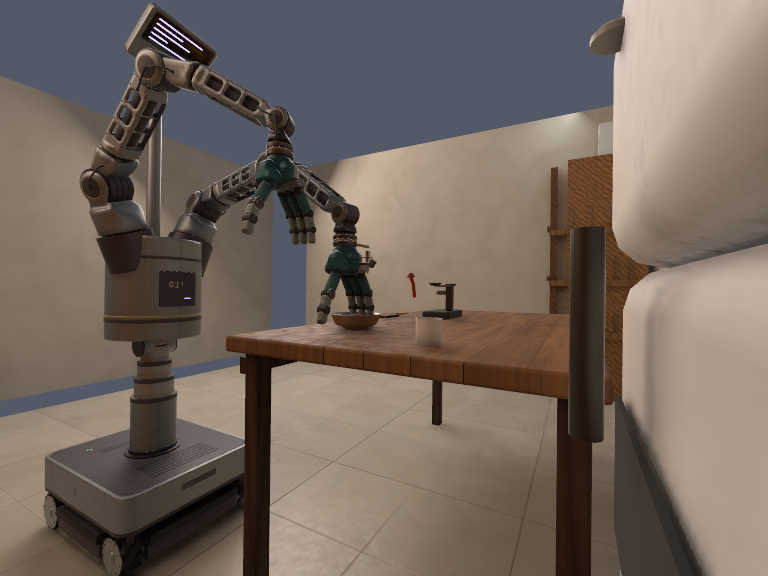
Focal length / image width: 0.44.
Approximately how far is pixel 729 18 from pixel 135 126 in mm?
1517

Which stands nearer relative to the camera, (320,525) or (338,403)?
(320,525)

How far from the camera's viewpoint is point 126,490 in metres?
1.20

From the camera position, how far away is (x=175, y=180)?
13.847 ft

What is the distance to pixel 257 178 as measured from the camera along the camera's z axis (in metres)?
1.08

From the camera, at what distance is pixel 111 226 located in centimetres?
130.1

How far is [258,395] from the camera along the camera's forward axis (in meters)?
1.08

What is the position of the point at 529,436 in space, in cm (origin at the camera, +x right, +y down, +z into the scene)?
(96.9, 98.9, 236.2)

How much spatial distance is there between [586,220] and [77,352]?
16.273 ft

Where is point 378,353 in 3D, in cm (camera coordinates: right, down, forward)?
(-1.3, 15.2, 82.5)

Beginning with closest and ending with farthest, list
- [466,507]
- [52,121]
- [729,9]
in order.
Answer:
[729,9] < [466,507] < [52,121]

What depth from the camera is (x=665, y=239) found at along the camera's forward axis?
0.26m

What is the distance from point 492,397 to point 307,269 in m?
3.03

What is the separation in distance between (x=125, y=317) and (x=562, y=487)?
1507 millimetres

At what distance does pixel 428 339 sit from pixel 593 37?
67.3 cm

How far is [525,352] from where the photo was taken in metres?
0.84

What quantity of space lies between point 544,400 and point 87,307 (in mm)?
4412

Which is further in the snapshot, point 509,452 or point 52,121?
point 52,121

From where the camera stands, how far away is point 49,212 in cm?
321.9

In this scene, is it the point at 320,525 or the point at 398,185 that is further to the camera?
the point at 398,185

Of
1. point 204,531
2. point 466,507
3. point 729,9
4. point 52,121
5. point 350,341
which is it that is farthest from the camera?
point 52,121

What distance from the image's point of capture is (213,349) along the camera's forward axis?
15.359 ft

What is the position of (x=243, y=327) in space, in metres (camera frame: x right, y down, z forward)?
(-2.020, 0.568, 5.099)
